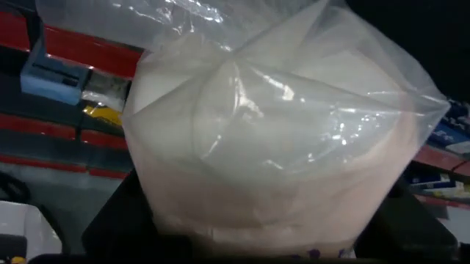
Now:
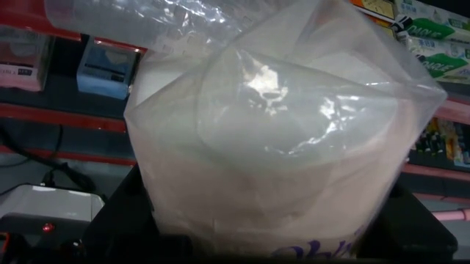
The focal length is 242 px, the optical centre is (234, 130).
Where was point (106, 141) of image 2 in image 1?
[51, 145]
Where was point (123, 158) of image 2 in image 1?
[72, 164]
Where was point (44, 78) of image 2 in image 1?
out of view
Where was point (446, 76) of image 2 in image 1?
hidden
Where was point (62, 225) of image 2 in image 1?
out of view
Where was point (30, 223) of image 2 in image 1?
out of view
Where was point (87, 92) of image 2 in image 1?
[32, 94]
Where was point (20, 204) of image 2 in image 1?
out of view
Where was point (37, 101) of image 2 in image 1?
out of view
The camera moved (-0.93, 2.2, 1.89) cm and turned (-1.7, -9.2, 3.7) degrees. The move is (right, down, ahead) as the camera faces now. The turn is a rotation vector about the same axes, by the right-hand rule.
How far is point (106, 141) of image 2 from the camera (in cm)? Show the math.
Same point in image 1: (51, 145)
Lens distortion: small
With the camera's turn undone = (51, 145) rotated by (1.7, 9.2, -3.7) degrees = (107, 146)
Disparity in y = 146 - 141 = 5 px, too small to triangulate
Depth: about 96.1 cm
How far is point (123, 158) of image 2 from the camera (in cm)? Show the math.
Same point in image 1: (72, 164)
Lens distortion: small
With the camera's turn undone = (72, 164) rotated by (1.7, 9.2, -3.7) degrees = (126, 162)
Disparity in y = 162 - 158 = 4 px, too small to triangulate
Depth: about 97.0 cm
